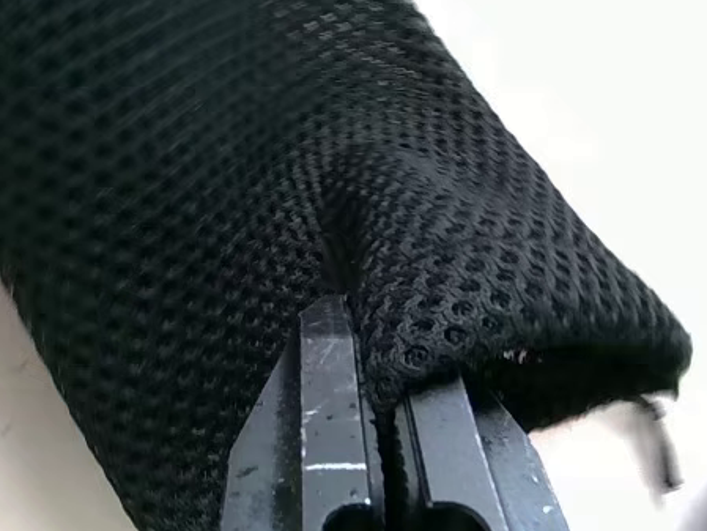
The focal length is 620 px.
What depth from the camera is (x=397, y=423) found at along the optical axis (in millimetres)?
67

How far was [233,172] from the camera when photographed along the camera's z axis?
0.387 feet

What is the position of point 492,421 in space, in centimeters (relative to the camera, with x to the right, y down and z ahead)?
(1.5, 1.7, 6.8)

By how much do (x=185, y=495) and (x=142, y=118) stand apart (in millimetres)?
64

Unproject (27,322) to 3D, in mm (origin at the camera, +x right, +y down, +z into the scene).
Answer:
(-55, 10, 101)

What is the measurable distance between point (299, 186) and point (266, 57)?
30mm

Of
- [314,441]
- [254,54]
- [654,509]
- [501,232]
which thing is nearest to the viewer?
[314,441]

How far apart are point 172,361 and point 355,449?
50mm

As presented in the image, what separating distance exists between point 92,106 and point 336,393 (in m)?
0.067

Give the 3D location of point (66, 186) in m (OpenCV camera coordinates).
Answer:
(-0.047, -0.013, 0.098)

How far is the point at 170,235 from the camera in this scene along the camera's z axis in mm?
107

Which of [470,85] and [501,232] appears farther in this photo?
[470,85]

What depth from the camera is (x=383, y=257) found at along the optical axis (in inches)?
3.29

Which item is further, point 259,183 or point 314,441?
point 259,183

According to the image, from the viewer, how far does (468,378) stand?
71 millimetres

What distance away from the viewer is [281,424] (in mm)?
66

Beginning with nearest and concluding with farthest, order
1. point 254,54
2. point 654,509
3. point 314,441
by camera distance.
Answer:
1. point 314,441
2. point 254,54
3. point 654,509

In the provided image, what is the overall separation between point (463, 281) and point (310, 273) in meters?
0.041

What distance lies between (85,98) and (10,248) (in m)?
0.028

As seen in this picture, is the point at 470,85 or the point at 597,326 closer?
the point at 597,326

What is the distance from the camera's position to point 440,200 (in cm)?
9.9

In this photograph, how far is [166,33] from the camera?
0.112 metres

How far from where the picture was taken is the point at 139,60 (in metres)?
0.107
